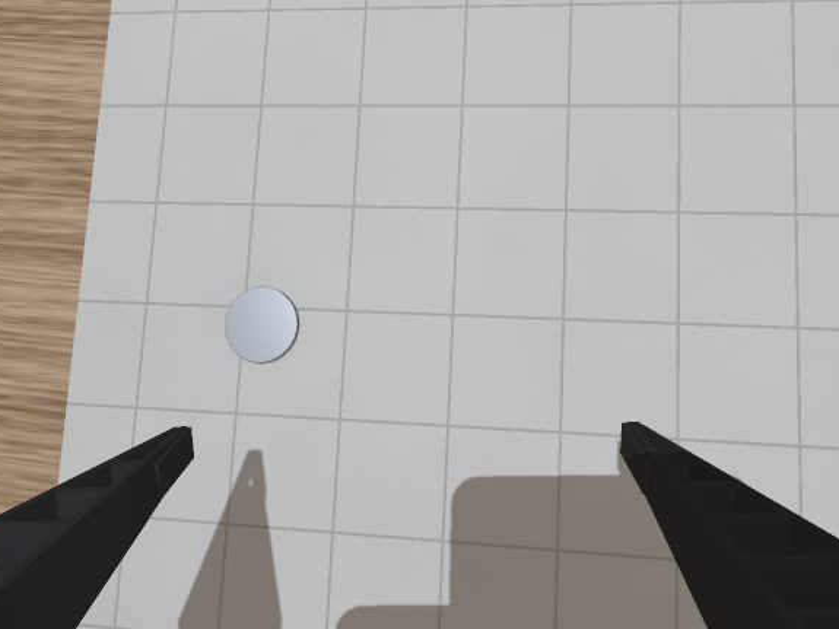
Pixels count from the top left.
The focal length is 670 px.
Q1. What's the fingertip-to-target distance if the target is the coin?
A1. Approximately 68 mm.

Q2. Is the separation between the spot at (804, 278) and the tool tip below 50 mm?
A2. no

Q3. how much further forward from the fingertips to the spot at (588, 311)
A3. About 41 mm.

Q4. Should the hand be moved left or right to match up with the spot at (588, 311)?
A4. Pretty sure it's right.

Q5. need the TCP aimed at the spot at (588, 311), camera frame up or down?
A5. Shift up.

